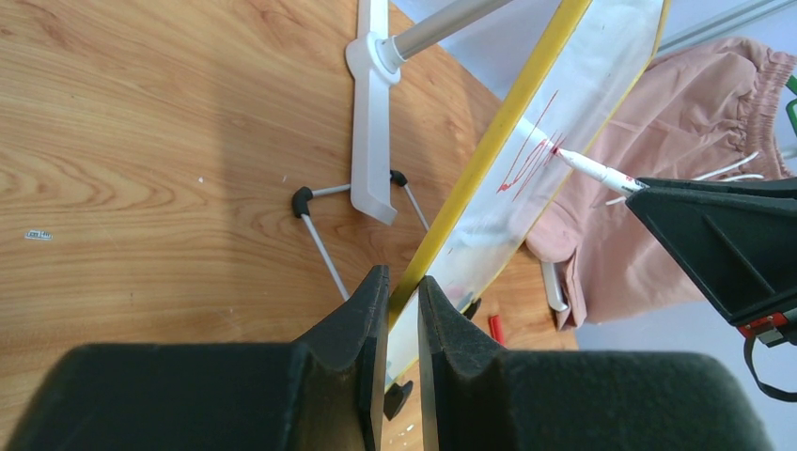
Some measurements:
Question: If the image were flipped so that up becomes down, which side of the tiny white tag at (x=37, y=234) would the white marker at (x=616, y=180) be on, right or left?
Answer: right

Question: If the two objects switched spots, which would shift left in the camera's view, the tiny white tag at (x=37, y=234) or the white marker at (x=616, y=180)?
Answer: the white marker

